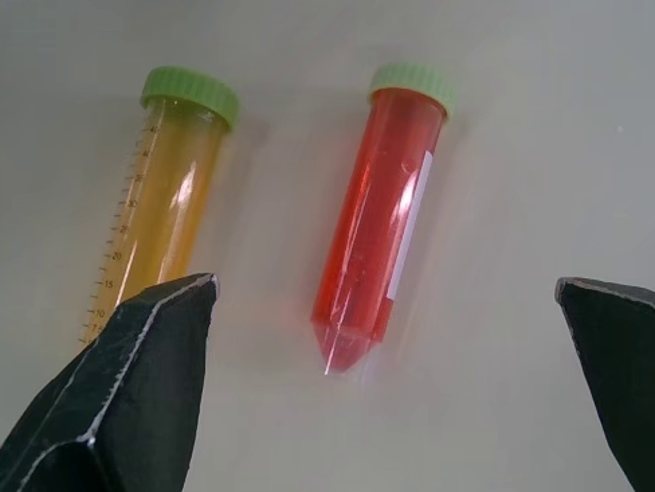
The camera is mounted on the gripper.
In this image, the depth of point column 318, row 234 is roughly 21.0 centimeters.
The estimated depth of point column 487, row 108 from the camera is 22.4 centimeters.
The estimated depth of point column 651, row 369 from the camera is 7.3 centimeters.
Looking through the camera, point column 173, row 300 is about 8.0 centimeters away.
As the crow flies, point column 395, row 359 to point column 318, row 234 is 5.7 centimeters.
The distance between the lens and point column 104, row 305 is 19.3 centimeters.
